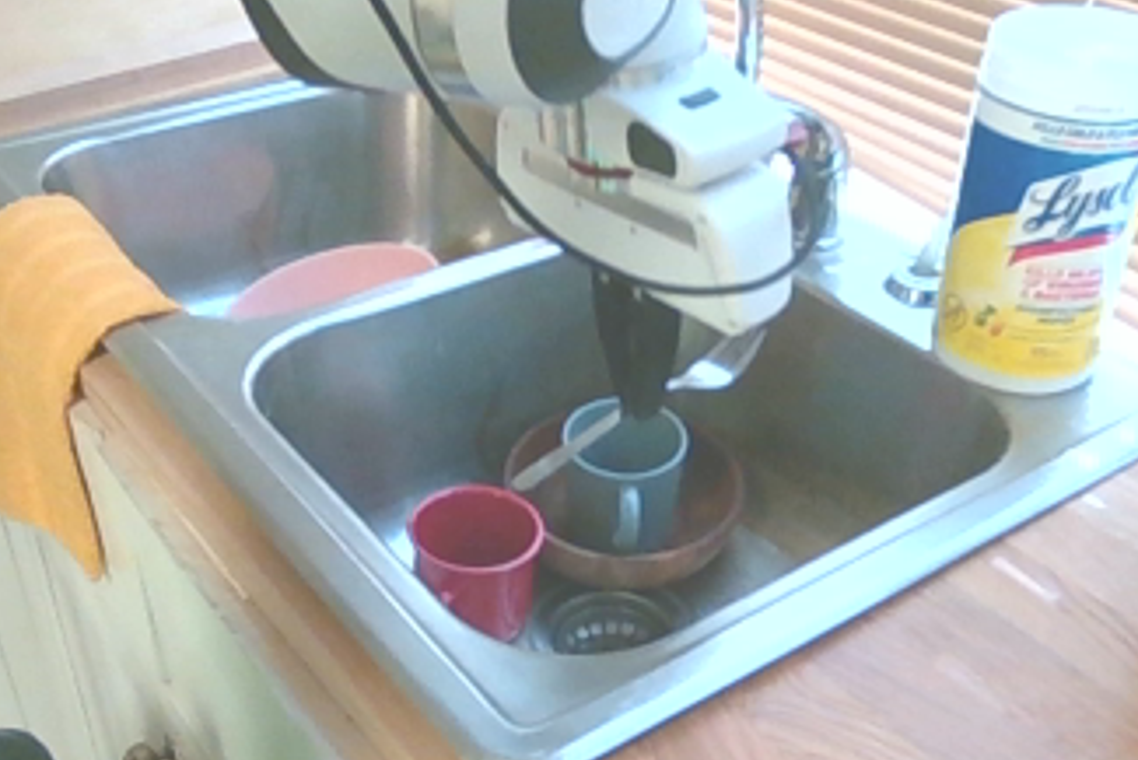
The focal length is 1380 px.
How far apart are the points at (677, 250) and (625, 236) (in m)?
0.04
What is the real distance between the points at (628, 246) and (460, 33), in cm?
19.0
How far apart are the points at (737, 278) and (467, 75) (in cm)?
16.5
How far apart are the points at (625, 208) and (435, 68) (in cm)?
16.3
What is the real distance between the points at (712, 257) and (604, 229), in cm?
8.7
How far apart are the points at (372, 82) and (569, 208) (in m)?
0.17
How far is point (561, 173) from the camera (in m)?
0.74
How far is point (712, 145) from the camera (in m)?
0.63
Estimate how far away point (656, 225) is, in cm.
69.2
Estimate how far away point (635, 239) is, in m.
0.71
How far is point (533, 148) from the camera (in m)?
0.75
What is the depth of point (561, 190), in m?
0.74
